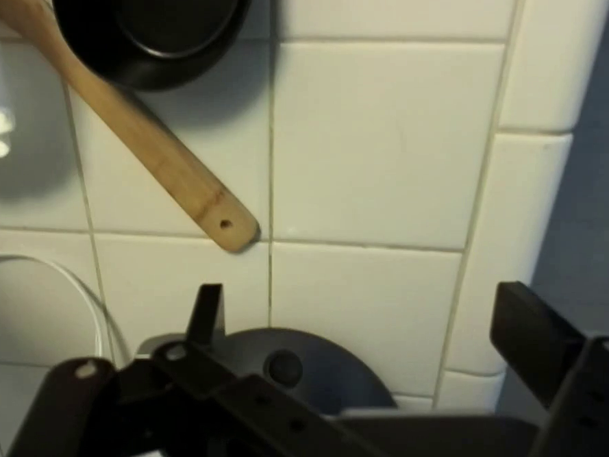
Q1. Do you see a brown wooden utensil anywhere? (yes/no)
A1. yes

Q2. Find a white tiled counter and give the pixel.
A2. (374, 140)

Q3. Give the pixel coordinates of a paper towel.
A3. I don't see a paper towel.

